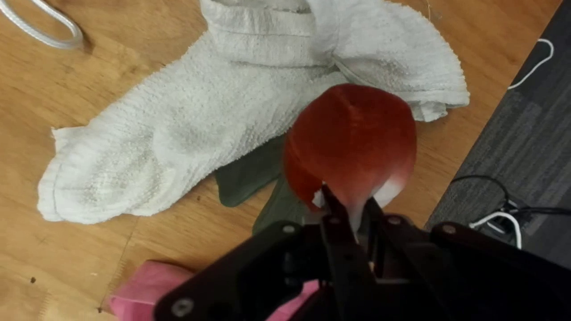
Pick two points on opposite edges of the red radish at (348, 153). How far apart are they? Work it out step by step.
Actual size ≈ 7.3 cm
Opposite edges: (302, 200), (402, 100)
Size in the image = sqrt((402 - 302)^2 + (200 - 100)^2) = 141 px
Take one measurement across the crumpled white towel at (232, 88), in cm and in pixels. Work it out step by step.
Actual size ≈ 29.8 cm
Opposite edges: (55, 148), (429, 22)
Size in the image = sqrt((429 - 55)^2 + (148 - 22)^2) = 395 px
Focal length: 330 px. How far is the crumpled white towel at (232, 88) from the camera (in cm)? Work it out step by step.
Depth = focal length * actual size / size in the image = 330 * 29.8 / 395 = 24.9 cm
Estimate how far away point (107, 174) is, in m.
0.248
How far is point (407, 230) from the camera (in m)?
0.121
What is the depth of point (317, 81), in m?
0.232
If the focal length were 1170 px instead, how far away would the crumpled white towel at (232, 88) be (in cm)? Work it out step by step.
Depth = focal length * actual size / size in the image = 1170 * 29.8 / 395 = 88.3 cm
